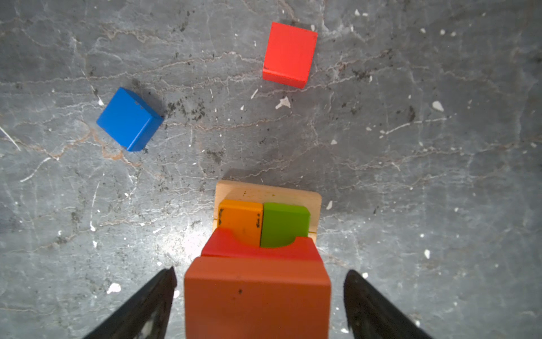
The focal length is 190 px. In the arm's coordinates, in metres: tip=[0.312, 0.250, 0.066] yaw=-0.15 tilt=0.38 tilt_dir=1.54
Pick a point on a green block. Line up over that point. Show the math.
Green block: pixel (286, 219)
Spot straight below the gripper: (256, 278)
Error right in the image ≈ 0.017 m
Error up in the image ≈ 0.019 m
Image right, in the arm's axes = (cos(yaw), sin(yaw)) = (cos(-0.15), sin(-0.15)) = (0.989, -0.149)
Image up, in the arm's axes = (-sin(yaw), cos(yaw)) = (0.149, 0.989)
Move = error right · image right + error up · image up = 0.017 · (0.989, -0.149) + 0.019 · (0.149, 0.989) = (0.020, 0.016) m
Target = tip + move = (0.312, 0.250) + (0.020, 0.016) = (0.332, 0.266) m
Length of the move = √(0.020² + 0.016²) = 0.026 m
Lined up before the move (within 0.02 m)? 0.026 ≥ 0.02, so no
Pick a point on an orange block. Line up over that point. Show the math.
Orange block: pixel (240, 214)
Spot straight below the gripper: (256, 278)
Error right in the image ≈ -0.011 m
Error up in the image ≈ 0.022 m
Image right, in the arm's axes = (cos(yaw), sin(yaw)) = (cos(-0.15), sin(-0.15)) = (0.989, -0.149)
Image up, in the arm's axes = (-sin(yaw), cos(yaw)) = (0.149, 0.989)
Move = error right · image right + error up · image up = -0.011 · (0.989, -0.149) + 0.022 · (0.149, 0.989) = (-0.008, 0.023) m
Target = tip + move = (0.312, 0.250) + (-0.008, 0.023) = (0.304, 0.273) m
Length of the move = √((-0.008)² + 0.023²) = 0.024 m
Lined up before the move (within 0.02 m)? 0.024 ≥ 0.02, so no
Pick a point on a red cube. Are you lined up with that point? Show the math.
Red cube: pixel (292, 41)
Spot straight below the gripper: (256, 278)
Error right in the image ≈ 0.022 m
Error up in the image ≈ 0.124 m
Image right, in the arm's axes = (cos(yaw), sin(yaw)) = (cos(-0.15), sin(-0.15)) = (0.989, -0.149)
Image up, in the arm's axes = (-sin(yaw), cos(yaw)) = (0.149, 0.989)
Move = error right · image right + error up · image up = 0.022 · (0.989, -0.149) + 0.124 · (0.149, 0.989) = (0.040, 0.119) m
Target = tip + move = (0.312, 0.250) + (0.040, 0.119) = (0.352, 0.369) m
Length of the move = √(0.040² + 0.119²) = 0.126 m
Lined up (within 0.02 m)? 0.126 ≥ 0.02, so no
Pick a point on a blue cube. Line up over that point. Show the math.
Blue cube: pixel (130, 121)
Spot straight below the gripper: (256, 278)
Error right in the image ≈ -0.088 m
Error up in the image ≈ 0.078 m
Image right, in the arm's axes = (cos(yaw), sin(yaw)) = (cos(-0.15), sin(-0.15)) = (0.989, -0.149)
Image up, in the arm's axes = (-sin(yaw), cos(yaw)) = (0.149, 0.989)
Move = error right · image right + error up · image up = -0.088 · (0.989, -0.149) + 0.078 · (0.149, 0.989) = (-0.075, 0.090) m
Target = tip + move = (0.312, 0.250) + (-0.075, 0.090) = (0.237, 0.340) m
Length of the move = √((-0.075)² + 0.090²) = 0.117 m
Lined up before the move (within 0.02 m)? 0.117 ≥ 0.02, so no
